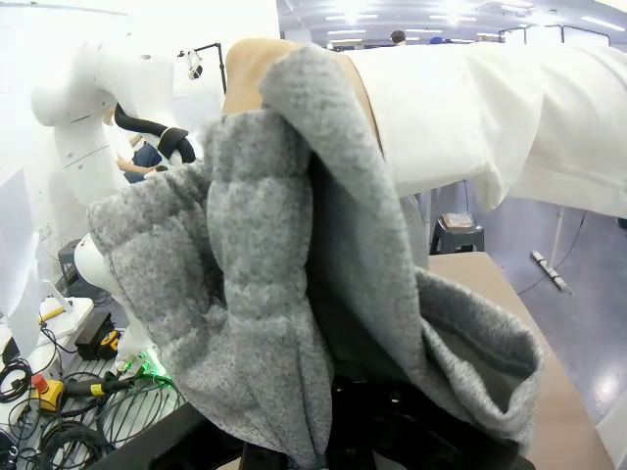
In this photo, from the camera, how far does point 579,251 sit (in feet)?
7.400

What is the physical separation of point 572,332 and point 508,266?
2.439 ft

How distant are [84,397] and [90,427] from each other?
0.304ft

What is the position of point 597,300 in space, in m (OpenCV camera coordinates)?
(1.825, 0.360, 1.747)

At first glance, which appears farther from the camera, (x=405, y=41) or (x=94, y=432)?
(x=405, y=41)

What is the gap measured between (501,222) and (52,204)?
401.8cm

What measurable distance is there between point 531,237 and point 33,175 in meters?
4.229

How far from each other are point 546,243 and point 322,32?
3997 millimetres

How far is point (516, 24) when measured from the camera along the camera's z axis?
160.94 inches

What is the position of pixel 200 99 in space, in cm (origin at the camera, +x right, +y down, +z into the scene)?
(-84.9, -108.5, 241.7)

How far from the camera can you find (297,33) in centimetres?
441.5

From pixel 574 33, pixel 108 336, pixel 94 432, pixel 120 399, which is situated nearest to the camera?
pixel 94 432

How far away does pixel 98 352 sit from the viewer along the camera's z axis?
0.811 m

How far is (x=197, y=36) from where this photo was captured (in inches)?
121.30

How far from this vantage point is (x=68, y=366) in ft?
2.522

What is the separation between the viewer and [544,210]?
2.948 meters

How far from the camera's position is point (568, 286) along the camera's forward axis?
1.924 metres

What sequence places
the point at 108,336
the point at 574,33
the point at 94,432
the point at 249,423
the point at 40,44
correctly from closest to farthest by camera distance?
the point at 249,423 < the point at 94,432 < the point at 108,336 < the point at 40,44 < the point at 574,33

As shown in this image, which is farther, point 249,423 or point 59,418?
point 59,418

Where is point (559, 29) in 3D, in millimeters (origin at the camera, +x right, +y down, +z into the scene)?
(3340, -2911, 3323)

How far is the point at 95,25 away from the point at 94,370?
11.928 ft

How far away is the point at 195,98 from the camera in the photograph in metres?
2.410

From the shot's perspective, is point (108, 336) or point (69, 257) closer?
point (108, 336)
